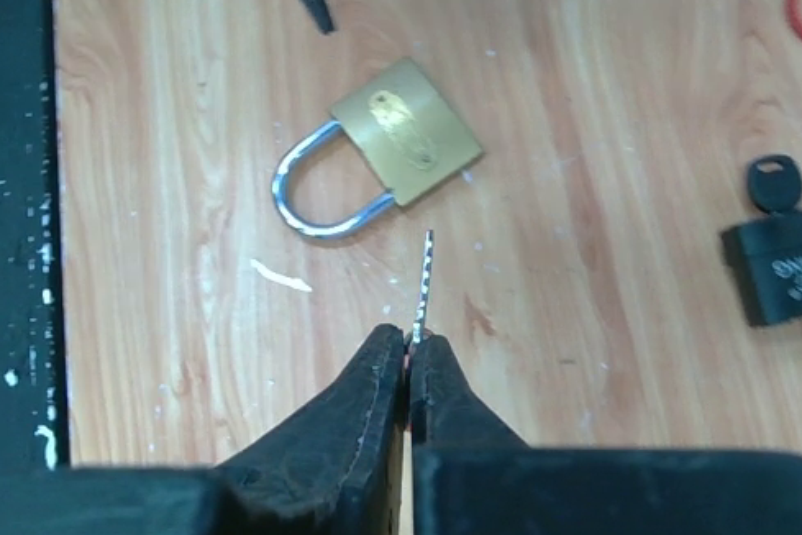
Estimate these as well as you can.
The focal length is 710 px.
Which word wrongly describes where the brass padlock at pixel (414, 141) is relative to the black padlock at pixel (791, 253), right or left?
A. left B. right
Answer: B
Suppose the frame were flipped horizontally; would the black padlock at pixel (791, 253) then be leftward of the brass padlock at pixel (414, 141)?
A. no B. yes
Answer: B
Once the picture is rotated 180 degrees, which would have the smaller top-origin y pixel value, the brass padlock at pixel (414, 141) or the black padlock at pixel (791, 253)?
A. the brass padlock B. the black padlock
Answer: B
